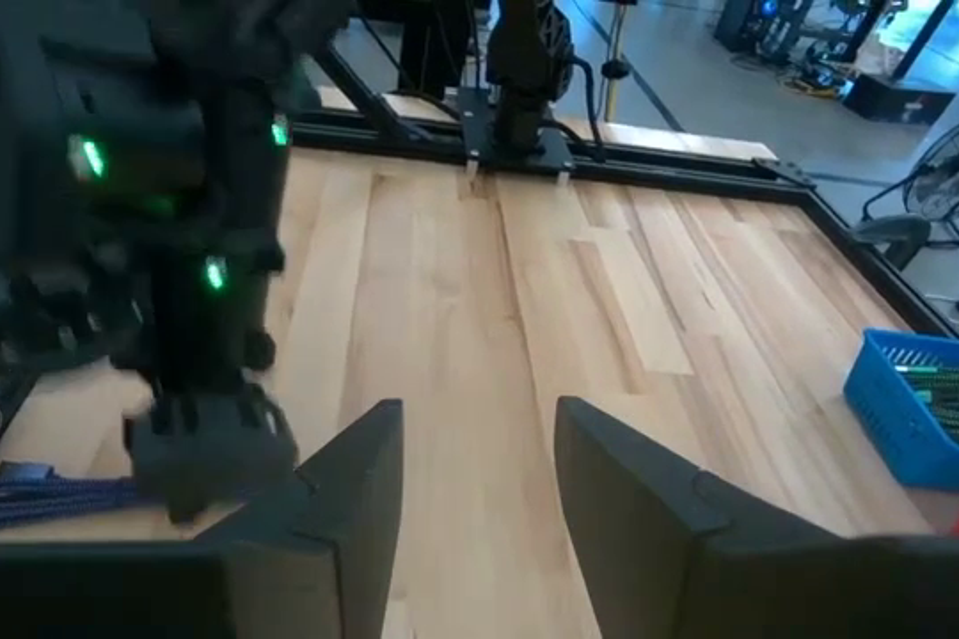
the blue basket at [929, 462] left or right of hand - right
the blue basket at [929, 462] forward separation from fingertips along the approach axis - 23 cm
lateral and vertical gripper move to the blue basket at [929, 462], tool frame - right: 32 cm, down: 16 cm
